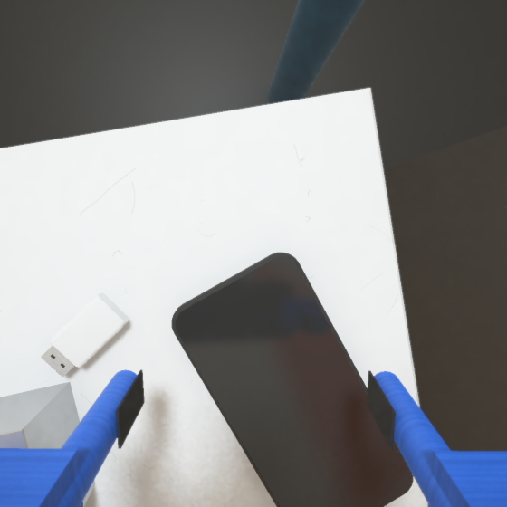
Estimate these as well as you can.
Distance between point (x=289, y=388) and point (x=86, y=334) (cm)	10
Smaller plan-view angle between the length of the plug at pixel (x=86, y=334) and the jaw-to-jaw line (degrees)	44
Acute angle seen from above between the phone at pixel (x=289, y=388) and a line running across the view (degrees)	61
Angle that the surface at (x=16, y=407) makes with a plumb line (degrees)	0
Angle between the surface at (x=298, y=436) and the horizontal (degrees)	0
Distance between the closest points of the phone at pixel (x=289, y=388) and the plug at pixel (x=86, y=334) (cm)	2
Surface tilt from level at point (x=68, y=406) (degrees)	90
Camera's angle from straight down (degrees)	6
